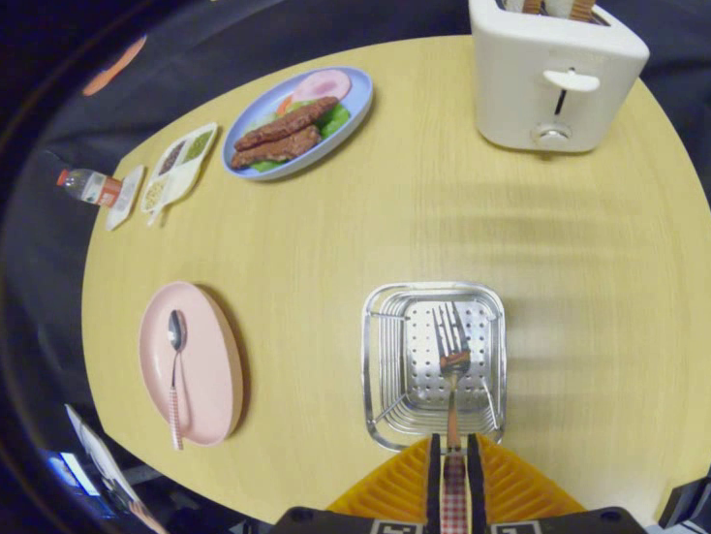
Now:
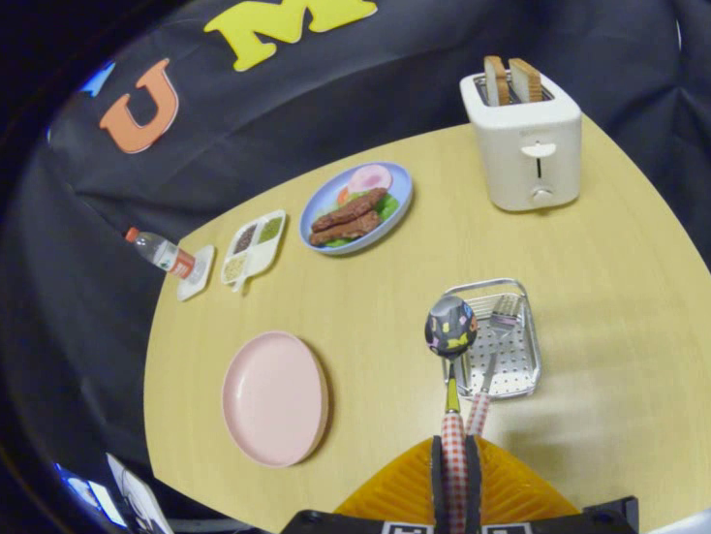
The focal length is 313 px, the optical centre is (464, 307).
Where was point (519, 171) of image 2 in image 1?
[531, 99]
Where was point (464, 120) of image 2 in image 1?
[464, 26]
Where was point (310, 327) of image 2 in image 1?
[223, 276]
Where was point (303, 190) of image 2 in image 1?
[243, 99]
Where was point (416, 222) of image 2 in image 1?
[366, 143]
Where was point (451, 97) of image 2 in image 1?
[455, 6]
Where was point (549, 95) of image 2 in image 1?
[601, 21]
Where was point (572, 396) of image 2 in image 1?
[529, 405]
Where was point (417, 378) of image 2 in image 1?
[343, 358]
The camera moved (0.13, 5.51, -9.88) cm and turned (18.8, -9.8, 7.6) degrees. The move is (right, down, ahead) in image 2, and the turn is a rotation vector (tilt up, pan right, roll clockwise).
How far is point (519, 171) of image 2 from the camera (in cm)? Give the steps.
In image 1: (531, 99)
Lens distortion: too large to triangulate
Depth ≈ 32.1 cm
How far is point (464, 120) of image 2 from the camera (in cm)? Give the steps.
In image 1: (464, 26)
Lens distortion: too large to triangulate
Depth ≈ 62.7 cm
